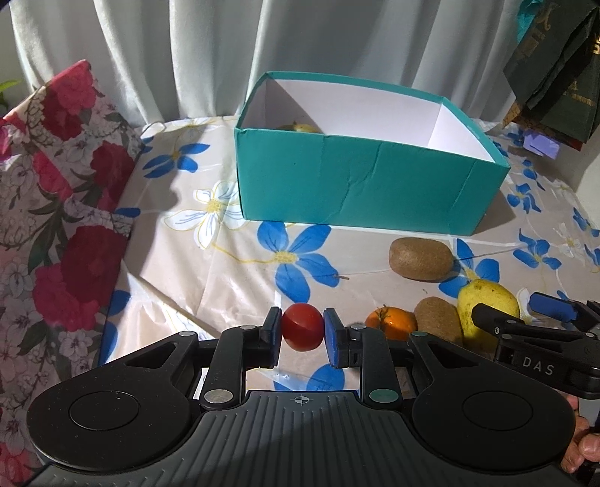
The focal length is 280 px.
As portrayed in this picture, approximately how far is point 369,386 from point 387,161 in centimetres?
21.4

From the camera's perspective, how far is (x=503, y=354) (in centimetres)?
12.7

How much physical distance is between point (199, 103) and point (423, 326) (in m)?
0.490

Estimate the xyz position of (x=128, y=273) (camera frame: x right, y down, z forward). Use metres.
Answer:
(-0.173, 0.026, 0.244)

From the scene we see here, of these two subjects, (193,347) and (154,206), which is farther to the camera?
(154,206)

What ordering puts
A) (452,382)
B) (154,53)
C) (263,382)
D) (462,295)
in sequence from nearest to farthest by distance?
(452,382)
(263,382)
(462,295)
(154,53)

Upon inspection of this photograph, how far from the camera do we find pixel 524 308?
24.6 centimetres

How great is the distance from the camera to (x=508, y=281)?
271 mm

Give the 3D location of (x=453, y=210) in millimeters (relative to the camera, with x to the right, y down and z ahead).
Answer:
(171, -42, 280)

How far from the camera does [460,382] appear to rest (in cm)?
6.0

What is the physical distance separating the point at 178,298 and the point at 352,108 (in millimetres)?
359

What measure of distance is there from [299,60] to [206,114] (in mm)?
197

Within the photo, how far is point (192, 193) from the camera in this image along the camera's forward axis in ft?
1.071

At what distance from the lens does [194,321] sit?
21.8 centimetres

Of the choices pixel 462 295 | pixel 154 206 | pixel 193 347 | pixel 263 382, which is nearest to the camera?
pixel 193 347

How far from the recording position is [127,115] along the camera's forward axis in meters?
0.428

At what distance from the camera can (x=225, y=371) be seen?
0.072 meters

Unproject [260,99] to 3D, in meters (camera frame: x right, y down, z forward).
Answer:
(-0.054, -0.201, 0.341)

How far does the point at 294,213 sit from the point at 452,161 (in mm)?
171

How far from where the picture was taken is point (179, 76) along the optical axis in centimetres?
38.4

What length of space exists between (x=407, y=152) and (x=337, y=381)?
0.203 meters

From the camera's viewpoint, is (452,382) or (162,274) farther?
(162,274)

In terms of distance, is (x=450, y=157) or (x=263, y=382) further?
(x=450, y=157)
